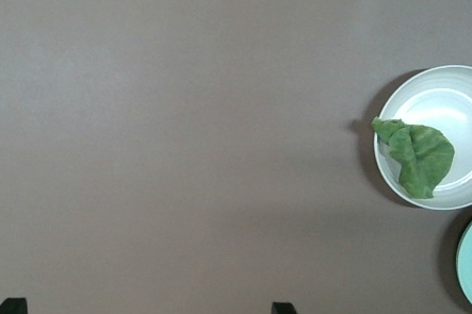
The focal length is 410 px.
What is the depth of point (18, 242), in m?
0.623
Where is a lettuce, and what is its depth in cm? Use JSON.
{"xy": [424, 153], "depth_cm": 56.8}
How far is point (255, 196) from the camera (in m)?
0.603
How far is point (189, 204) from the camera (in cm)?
60.8
